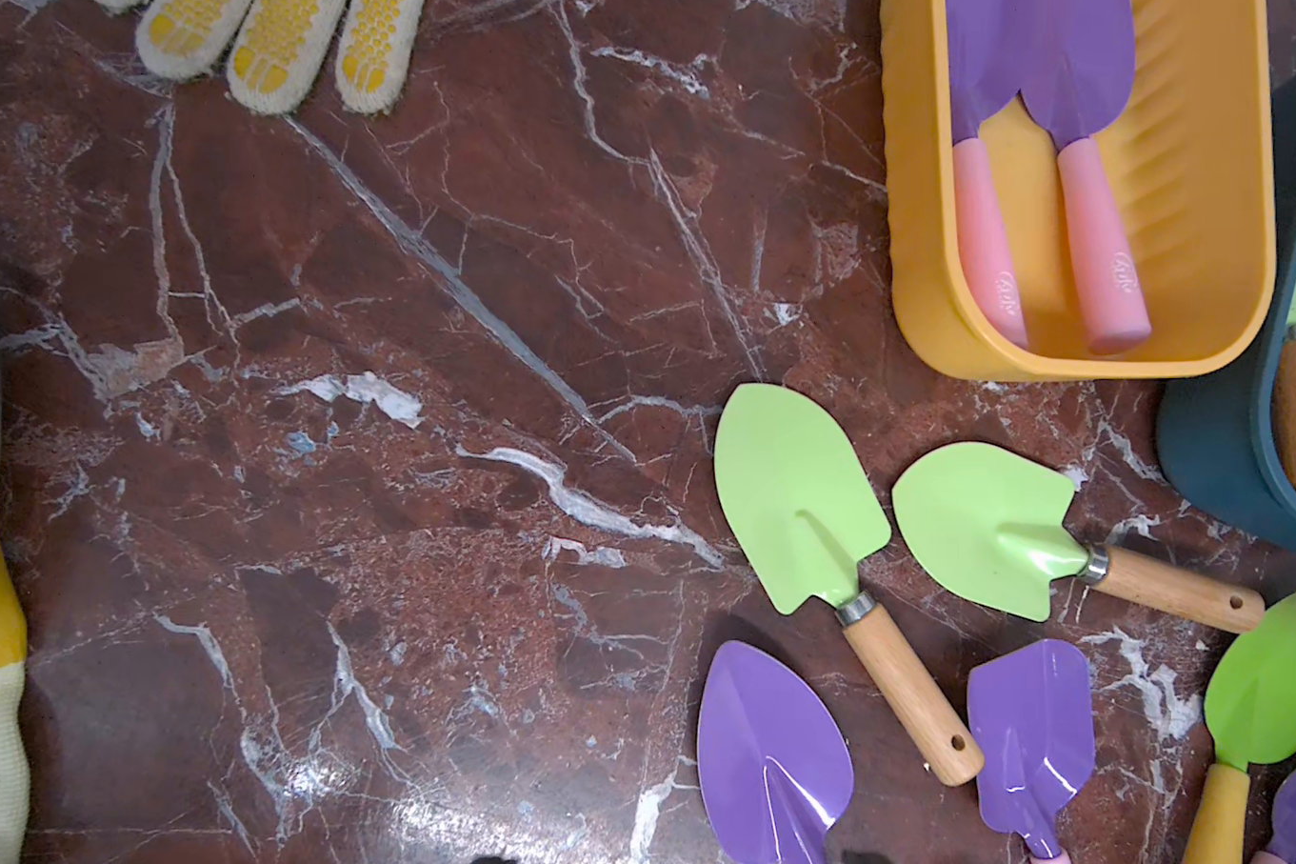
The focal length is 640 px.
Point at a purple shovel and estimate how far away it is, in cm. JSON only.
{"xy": [773, 756], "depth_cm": 29.2}
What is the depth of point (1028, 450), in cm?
33.2
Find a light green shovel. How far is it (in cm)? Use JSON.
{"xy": [799, 502], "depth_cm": 30.2}
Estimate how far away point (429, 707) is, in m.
0.270
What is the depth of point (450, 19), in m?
0.276
